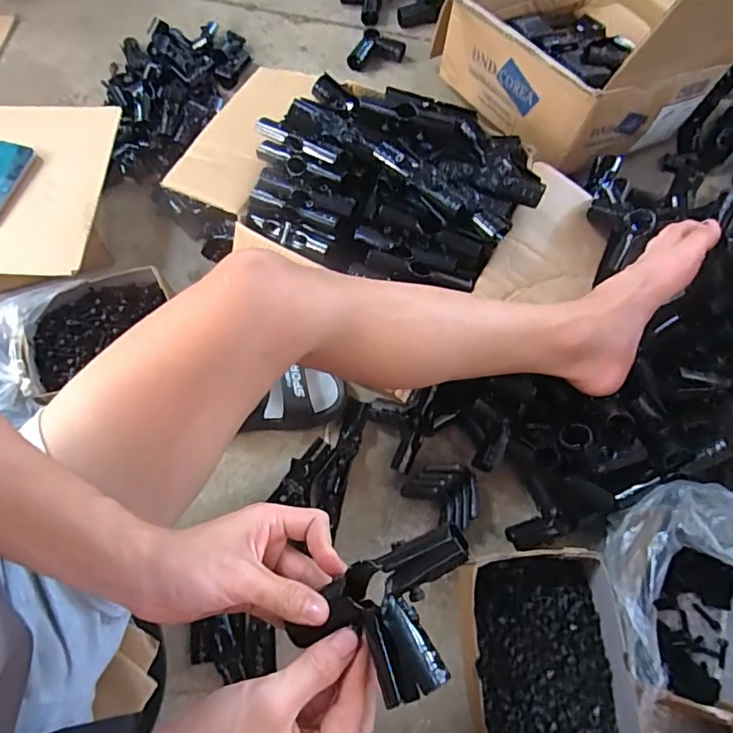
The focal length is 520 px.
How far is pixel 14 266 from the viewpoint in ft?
2.181

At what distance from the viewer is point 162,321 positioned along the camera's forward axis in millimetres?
475

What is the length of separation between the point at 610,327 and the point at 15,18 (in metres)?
1.284

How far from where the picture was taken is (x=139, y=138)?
87.5 centimetres

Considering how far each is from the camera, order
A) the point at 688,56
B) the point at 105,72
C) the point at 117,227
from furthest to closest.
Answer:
the point at 105,72 → the point at 117,227 → the point at 688,56

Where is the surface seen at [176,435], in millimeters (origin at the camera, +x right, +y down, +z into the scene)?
(-172, 61, 455)

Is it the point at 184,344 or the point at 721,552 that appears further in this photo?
the point at 721,552

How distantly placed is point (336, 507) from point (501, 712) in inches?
10.95

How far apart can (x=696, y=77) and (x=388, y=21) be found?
53.7 centimetres

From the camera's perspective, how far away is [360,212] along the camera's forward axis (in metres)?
0.657

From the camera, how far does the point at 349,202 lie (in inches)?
25.72

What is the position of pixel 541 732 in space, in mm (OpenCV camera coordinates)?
(181, 384, 562)

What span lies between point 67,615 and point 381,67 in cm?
98.3

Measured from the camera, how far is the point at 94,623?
429 mm

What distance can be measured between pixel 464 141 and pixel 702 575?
623mm

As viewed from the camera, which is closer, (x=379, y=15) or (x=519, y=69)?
(x=519, y=69)

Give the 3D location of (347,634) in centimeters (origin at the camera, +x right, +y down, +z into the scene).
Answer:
(-1.3, 16.8, 32.8)

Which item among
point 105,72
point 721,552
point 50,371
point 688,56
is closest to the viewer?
point 721,552

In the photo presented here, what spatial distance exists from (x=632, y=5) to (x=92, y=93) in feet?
3.256

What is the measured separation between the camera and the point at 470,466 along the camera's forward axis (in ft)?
2.252

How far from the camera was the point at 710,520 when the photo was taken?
0.577 metres

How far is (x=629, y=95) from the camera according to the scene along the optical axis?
74.1cm
